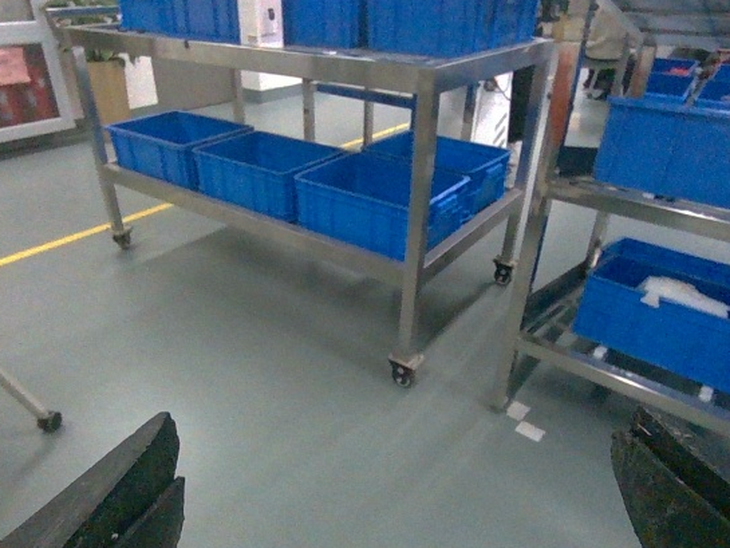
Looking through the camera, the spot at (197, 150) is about 1.8 m away.
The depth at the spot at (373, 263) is 1.5 m.
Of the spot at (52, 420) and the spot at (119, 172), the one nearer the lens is the spot at (52, 420).
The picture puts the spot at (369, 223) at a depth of 1.5 m.
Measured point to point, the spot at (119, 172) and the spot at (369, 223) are 1.2 m apart.
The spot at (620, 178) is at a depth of 1.2 m.
